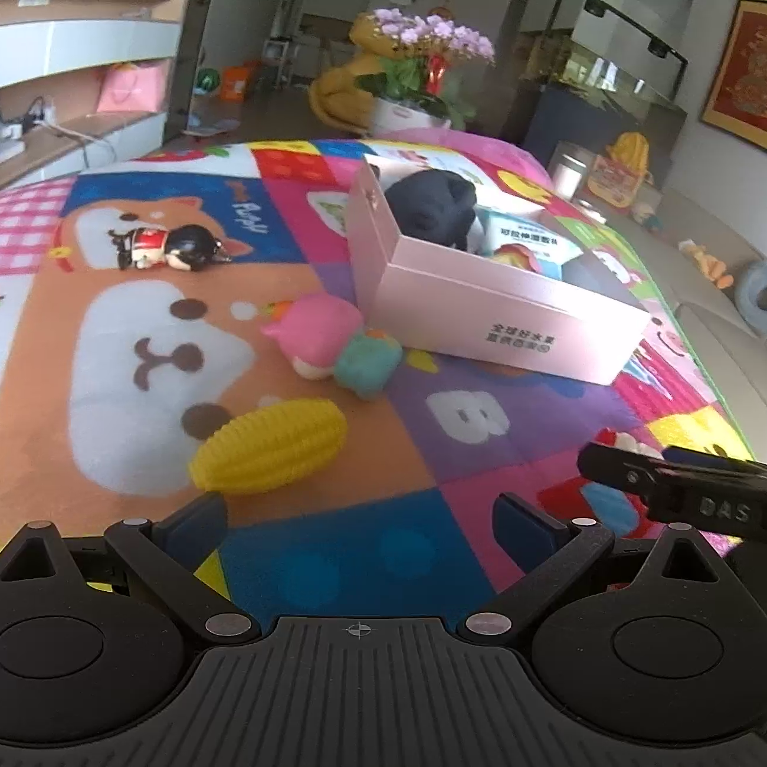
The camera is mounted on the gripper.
Compared with the dark plush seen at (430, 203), does the yellow shell-like toy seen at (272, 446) need the focus ring turned more toward minimum focus? Return JSON. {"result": "yes"}
If you slide a card upward over the picture from the bottom, which of the yellow shell-like toy or the dark plush disappears later? Return JSON. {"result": "the dark plush"}
If the yellow shell-like toy started tipping sideways toward the dark plush, which side of the yellow shell-like toy, right or left as the camera sees it, would need a brace? Return JSON. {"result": "right"}
If a detector's box slid from the yellow shell-like toy onto the dark plush by mistake, did it slide right or left? Return JSON. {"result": "right"}
Sorting objects by depth in ascending order, with depth measured from the camera, which comes last, the dark plush or the yellow shell-like toy? Return JSON. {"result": "the dark plush"}
